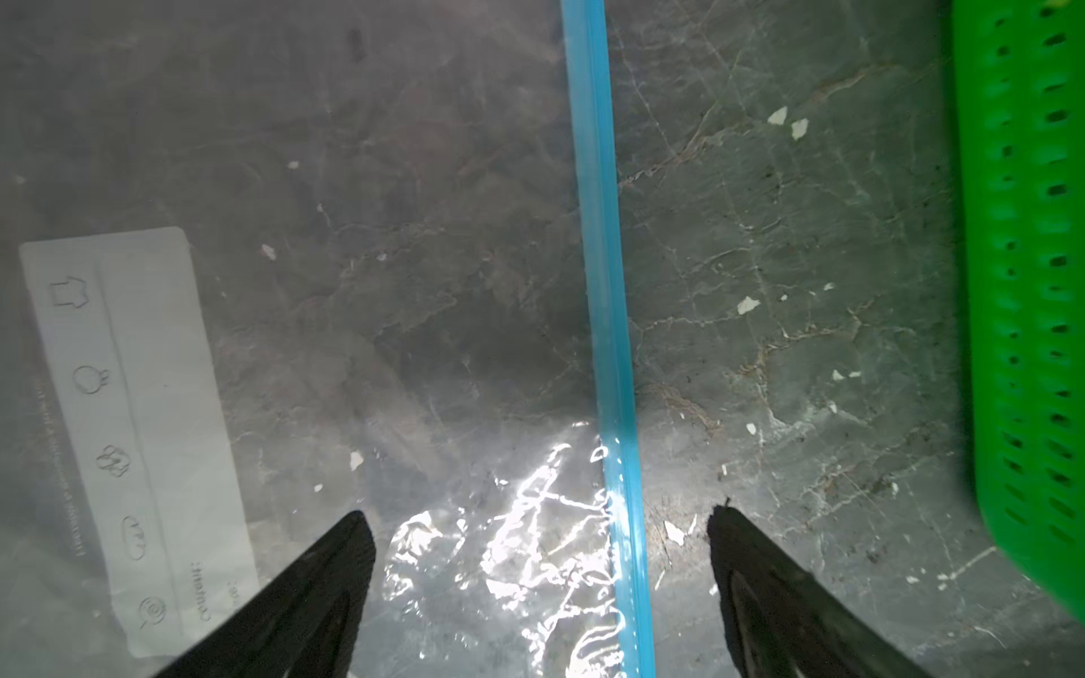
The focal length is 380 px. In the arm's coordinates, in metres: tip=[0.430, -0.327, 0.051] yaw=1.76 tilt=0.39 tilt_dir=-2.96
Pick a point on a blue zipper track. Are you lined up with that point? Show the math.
Blue zipper track: pixel (608, 342)
Spot straight below the gripper: (540, 480)
Offset right in the picture ≈ 0.021 m
Offset up in the picture ≈ 0.043 m
Picture right, in the arm's axes = (cos(yaw), sin(yaw)) = (cos(1.76), sin(1.76)) = (-0.188, 0.982)
Picture up, in the arm's axes = (-sin(yaw), cos(yaw)) = (-0.982, -0.188)
Move = offset right × picture right + offset up × picture up = 0.021 × (-0.188, 0.982) + 0.043 × (-0.982, -0.188) = (-0.046, 0.013) m
Target = tip + move = (0.430, -0.327) + (-0.046, 0.013) = (0.384, -0.314) m
Distance to move = √((-0.046)² + 0.013²) = 0.048 m
Lined up (within 0.02 m)? 0.048 ≥ 0.02, so no
